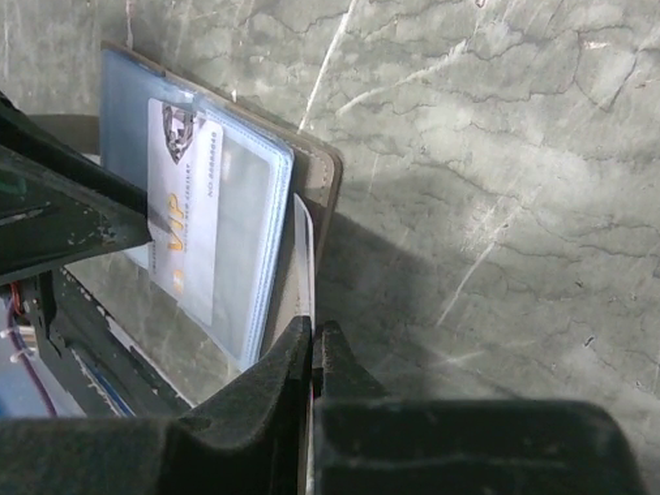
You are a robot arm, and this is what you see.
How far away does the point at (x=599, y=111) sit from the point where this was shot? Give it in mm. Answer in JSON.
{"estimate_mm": 108}

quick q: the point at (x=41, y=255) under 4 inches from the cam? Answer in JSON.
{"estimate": false}

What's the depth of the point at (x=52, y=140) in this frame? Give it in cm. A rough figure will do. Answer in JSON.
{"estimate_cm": 23}

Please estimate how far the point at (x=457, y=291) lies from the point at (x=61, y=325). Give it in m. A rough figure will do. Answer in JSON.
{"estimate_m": 0.37}

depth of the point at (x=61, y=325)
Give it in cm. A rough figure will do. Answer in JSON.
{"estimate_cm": 41}

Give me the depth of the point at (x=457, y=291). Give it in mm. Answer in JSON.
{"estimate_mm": 142}

